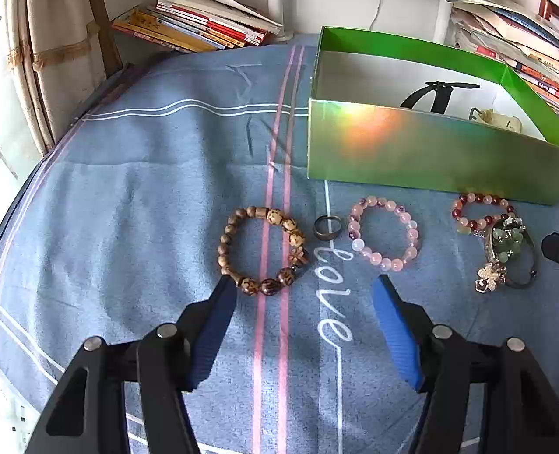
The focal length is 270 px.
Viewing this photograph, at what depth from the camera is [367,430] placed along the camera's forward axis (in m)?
0.11

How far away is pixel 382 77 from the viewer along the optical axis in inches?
11.71

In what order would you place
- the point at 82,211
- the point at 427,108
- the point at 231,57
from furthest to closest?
1. the point at 231,57
2. the point at 427,108
3. the point at 82,211

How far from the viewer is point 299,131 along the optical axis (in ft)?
0.82

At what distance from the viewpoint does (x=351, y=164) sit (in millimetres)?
191

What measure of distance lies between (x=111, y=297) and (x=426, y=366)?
195mm

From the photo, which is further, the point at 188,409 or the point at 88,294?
the point at 88,294

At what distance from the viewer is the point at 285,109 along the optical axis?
0.27 m

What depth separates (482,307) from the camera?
5.49 inches

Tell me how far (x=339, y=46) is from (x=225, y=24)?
0.23 metres

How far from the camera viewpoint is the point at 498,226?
0.16 metres

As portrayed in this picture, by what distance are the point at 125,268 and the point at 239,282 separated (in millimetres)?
94

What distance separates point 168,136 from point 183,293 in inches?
7.16

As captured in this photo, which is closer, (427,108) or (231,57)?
(427,108)

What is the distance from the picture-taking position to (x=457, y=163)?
0.17m

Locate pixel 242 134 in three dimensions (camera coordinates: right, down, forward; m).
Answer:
(-0.038, -0.091, 0.255)

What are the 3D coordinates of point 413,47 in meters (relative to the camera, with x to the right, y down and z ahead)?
(0.165, -0.226, 0.252)

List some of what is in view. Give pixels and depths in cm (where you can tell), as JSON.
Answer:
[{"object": "brown wooden bead bracelet", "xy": [224, 246]}, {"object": "dark ring", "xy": [317, 228]}, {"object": "green box", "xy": [434, 151], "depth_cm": 16.3}, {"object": "pink bead bracelet", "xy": [357, 244]}]
